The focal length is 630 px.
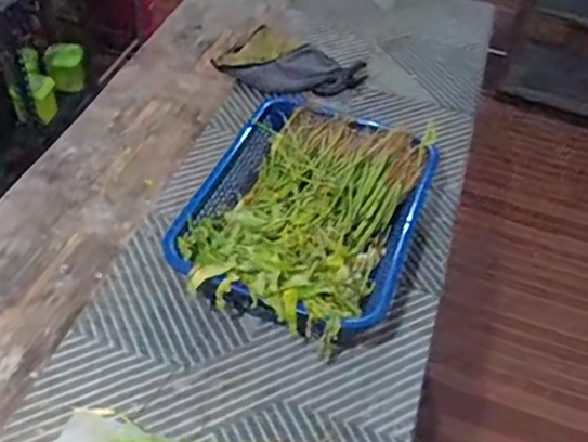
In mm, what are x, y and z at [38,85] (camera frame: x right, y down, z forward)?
(-658, -350, 1625)

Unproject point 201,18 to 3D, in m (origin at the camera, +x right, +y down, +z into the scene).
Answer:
(-0.169, -0.372, 1.157)

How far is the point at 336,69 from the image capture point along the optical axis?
1093 mm

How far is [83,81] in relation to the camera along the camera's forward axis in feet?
5.930

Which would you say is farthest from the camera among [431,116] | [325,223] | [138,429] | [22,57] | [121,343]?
[22,57]

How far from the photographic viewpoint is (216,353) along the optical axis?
70.8cm

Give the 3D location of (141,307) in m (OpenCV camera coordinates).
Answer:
(-0.181, 0.102, 0.748)

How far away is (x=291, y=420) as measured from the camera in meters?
0.667

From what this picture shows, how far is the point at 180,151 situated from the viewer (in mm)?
962

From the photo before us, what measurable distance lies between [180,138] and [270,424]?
490mm

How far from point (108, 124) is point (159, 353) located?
422mm

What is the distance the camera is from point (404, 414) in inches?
26.90

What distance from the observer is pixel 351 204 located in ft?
2.711

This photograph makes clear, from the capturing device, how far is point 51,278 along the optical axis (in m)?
0.770

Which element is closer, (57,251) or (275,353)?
(275,353)

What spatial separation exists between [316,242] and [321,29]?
22.58 inches

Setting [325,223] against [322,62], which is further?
[322,62]

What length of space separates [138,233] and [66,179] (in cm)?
14.6

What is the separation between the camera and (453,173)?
2.956 ft

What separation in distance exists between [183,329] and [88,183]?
0.282 m

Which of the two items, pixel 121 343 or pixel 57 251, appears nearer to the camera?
pixel 121 343

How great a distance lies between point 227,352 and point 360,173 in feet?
0.971

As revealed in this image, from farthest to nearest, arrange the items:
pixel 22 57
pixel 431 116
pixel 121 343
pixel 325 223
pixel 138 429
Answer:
1. pixel 22 57
2. pixel 431 116
3. pixel 325 223
4. pixel 121 343
5. pixel 138 429
